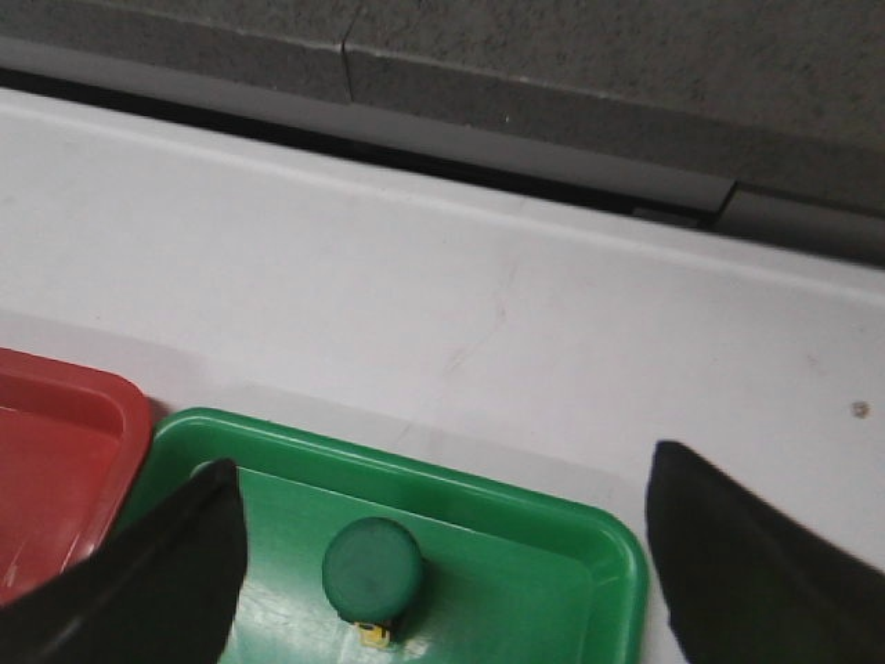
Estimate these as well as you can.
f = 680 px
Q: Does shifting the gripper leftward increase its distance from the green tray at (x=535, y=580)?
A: Yes
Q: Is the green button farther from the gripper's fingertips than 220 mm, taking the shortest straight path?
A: No
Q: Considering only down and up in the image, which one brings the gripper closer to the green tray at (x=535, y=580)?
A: Down
